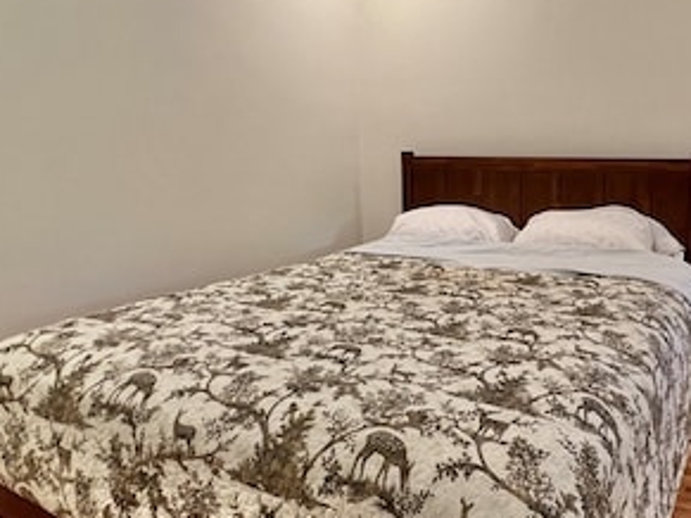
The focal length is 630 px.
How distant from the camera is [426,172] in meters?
3.60

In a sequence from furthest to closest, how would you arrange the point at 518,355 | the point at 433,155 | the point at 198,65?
the point at 433,155
the point at 198,65
the point at 518,355

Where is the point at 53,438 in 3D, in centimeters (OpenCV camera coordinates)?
(-65, 41, 172)

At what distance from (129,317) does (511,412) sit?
1243 mm

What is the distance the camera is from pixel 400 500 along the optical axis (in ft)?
3.61

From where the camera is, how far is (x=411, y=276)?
96.0 inches

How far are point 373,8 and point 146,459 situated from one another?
2981mm

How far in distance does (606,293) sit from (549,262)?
0.50 m

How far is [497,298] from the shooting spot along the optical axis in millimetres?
2035

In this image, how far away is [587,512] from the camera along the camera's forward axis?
3.37 ft

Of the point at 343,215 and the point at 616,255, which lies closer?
the point at 616,255

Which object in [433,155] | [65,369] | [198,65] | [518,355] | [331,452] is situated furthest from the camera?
[433,155]

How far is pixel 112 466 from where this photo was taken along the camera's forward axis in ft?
5.21

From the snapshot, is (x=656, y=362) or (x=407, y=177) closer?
(x=656, y=362)

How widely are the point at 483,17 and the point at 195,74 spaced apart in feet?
4.99

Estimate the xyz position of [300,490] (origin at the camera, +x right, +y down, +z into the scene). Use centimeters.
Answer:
(-6, 41, 124)

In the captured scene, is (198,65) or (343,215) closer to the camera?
(198,65)

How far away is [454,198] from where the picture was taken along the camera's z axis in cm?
350

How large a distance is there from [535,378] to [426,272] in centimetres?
120

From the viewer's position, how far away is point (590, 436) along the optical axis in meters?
1.15

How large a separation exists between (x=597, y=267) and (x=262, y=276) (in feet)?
4.23

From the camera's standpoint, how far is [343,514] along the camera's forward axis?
1.18 metres

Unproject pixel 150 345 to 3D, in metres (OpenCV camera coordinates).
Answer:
(-0.46, 0.20, 1.75)
